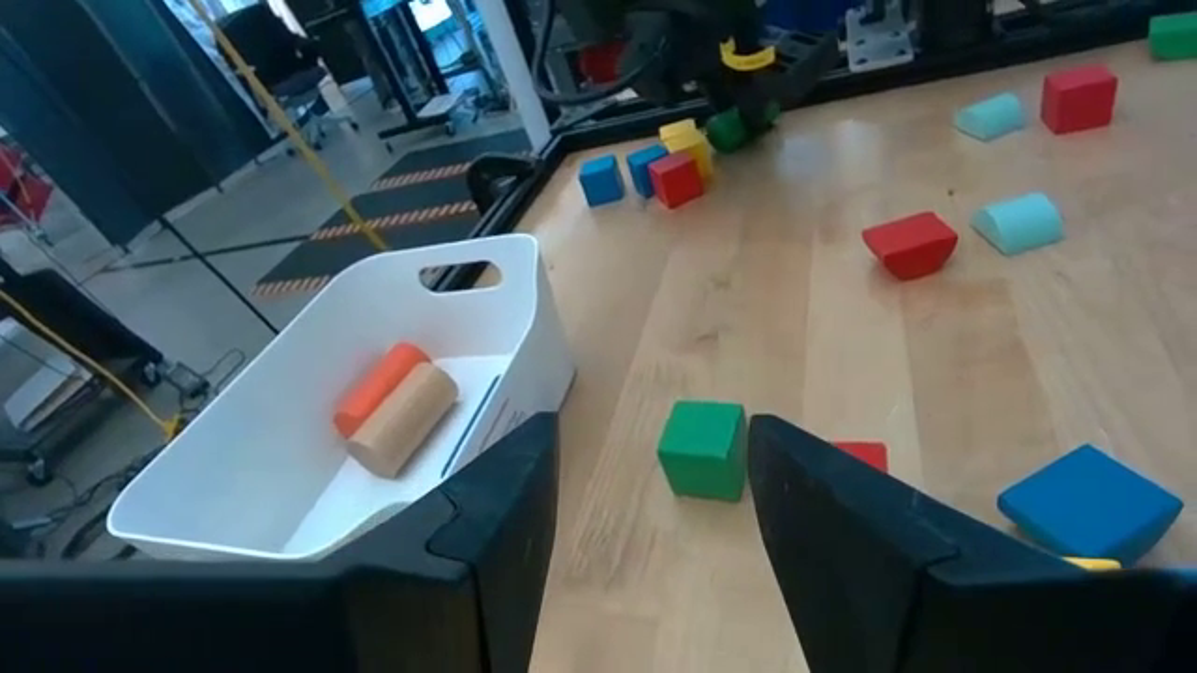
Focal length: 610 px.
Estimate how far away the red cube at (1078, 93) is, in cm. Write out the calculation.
Physical size ~ 3.6 cm
Edge pixels: (1074, 70), (1084, 127)
Apparent size = sqrt((1084 - 1074)**2 + (127 - 70)**2) = 58 px
Depth = focal length * physical size / apparent size = 610 * 3.6 / 58 = 37.9 cm
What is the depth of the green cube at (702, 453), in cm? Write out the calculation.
Physical size ~ 3.9 cm
Edge pixels: (702, 402), (702, 496)
Apparent size = 496 - 402 = 94 px
Depth = focal length * physical size / apparent size = 610 * 3.9 / 94 = 25.3 cm
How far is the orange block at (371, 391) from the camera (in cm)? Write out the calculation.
Physical size ~ 6.2 cm
Edge pixels: (337, 424), (417, 348)
Apparent size = sqrt((417 - 337)**2 + (424 - 348)**2) = 110 px
Depth = focal length * physical size / apparent size = 610 * 6.2 / 110 = 34.4 cm
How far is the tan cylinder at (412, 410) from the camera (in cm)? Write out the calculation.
Physical size ~ 6.6 cm
Edge pixels: (364, 467), (446, 372)
Apparent size = sqrt((446 - 364)**2 + (467 - 372)**2) = 125 px
Depth = focal length * physical size / apparent size = 610 * 6.6 / 125 = 32.2 cm
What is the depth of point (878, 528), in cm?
6.6
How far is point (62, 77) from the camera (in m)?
3.77
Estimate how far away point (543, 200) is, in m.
0.56
